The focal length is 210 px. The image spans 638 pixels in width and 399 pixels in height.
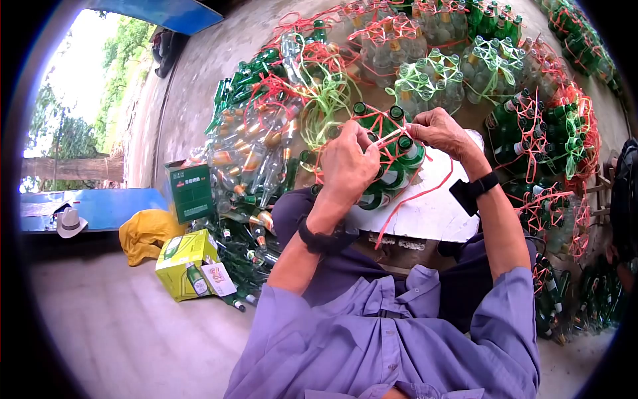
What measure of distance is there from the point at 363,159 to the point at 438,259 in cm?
63.0

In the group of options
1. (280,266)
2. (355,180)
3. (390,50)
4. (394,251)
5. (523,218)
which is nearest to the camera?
(355,180)

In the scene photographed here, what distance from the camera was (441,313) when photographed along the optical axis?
352 millimetres

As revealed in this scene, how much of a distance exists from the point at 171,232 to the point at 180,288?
61.6cm

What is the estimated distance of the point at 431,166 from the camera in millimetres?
537

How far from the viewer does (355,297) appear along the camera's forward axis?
434mm

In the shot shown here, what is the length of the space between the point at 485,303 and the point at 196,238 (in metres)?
1.097

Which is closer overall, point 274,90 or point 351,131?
point 351,131

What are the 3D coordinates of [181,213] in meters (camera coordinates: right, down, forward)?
(-0.724, 0.068, 0.782)

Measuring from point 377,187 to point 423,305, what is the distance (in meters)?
0.287

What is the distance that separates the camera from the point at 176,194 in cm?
74.5

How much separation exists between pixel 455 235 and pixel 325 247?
42.1cm

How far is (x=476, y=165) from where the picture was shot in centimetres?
26.0

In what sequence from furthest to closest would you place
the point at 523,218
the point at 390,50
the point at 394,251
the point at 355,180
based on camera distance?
the point at 394,251, the point at 390,50, the point at 523,218, the point at 355,180

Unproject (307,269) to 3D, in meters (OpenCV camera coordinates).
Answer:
(-0.042, 0.115, 0.322)

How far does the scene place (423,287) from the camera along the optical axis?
402 millimetres

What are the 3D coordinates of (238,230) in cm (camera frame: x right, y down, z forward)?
(-51.2, 16.8, 101.8)

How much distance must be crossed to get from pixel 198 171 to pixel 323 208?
0.834 m

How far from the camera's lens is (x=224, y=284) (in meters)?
0.756

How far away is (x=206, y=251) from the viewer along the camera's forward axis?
0.794 m

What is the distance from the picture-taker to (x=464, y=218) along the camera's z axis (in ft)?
1.650

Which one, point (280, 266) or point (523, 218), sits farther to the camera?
point (523, 218)

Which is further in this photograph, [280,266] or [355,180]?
[280,266]
